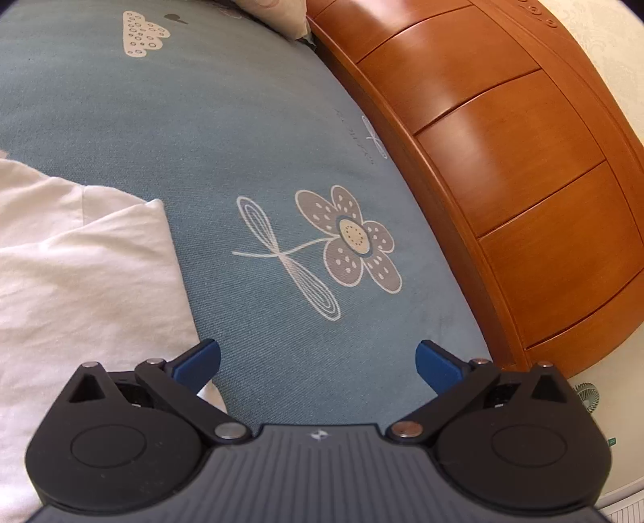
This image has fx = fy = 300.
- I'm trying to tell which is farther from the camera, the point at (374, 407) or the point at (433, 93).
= point at (433, 93)
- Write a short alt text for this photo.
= A robot gripper faces a bed with a blue-grey flowered sheet, white fabric and a wooden headboard.
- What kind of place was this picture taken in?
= A bedroom, over a bed
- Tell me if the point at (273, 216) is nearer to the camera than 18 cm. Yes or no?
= No
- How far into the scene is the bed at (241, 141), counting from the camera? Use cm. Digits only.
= 26.8
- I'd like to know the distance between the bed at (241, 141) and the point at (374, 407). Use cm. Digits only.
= 27.6
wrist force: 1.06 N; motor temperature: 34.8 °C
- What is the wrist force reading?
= 1.06 N
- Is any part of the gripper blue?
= Yes, the fingertip pads
